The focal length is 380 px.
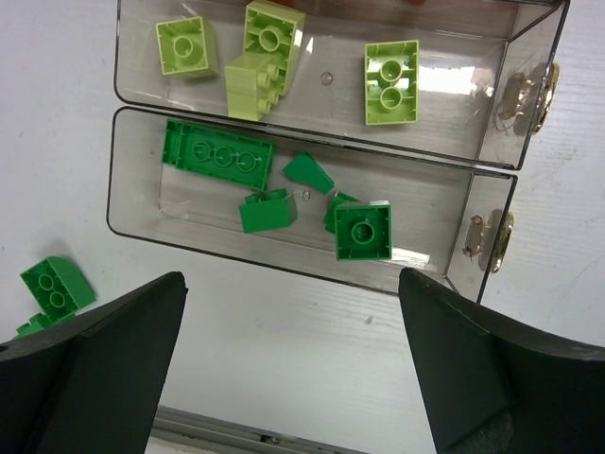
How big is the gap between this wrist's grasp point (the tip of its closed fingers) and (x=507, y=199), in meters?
0.122

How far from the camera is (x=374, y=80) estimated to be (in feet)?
0.762

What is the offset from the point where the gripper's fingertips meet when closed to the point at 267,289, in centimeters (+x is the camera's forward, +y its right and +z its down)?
(13.9, -2.3, 2.7)

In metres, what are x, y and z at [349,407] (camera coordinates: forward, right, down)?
(0.299, 0.036, 0.142)

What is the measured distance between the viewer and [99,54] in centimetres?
26.9

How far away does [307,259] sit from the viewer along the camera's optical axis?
27.9 centimetres

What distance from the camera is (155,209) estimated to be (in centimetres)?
28.8

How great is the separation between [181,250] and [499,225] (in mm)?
222

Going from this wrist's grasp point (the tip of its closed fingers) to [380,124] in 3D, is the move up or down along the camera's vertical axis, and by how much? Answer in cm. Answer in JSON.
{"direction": "up", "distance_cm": 8.4}

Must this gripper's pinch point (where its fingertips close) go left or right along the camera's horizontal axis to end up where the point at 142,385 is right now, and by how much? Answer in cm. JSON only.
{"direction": "left", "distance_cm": 4.3}

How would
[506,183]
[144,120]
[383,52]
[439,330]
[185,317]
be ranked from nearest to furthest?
[439,330], [506,183], [383,52], [144,120], [185,317]

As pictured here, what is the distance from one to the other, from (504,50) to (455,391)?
0.225m

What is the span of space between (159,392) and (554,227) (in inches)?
10.15

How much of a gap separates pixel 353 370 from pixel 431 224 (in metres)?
0.128

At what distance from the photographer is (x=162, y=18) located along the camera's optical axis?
0.846 ft

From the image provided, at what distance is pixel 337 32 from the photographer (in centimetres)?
24.4

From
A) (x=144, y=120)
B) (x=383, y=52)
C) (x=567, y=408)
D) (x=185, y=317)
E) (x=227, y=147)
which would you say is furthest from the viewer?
(x=185, y=317)

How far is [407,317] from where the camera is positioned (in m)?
0.137

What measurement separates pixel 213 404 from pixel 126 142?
0.732 feet

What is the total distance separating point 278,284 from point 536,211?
18.8 cm

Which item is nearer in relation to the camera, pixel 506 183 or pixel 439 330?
pixel 439 330

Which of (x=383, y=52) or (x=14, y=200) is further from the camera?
(x=14, y=200)

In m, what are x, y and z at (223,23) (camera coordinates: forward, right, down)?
(0.253, -0.055, -0.141)

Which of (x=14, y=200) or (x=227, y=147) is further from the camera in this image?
(x=14, y=200)

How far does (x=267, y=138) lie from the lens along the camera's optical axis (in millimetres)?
251

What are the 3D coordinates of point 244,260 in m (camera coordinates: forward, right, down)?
(0.275, -0.044, 0.023)

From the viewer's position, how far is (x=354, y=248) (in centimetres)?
22.1
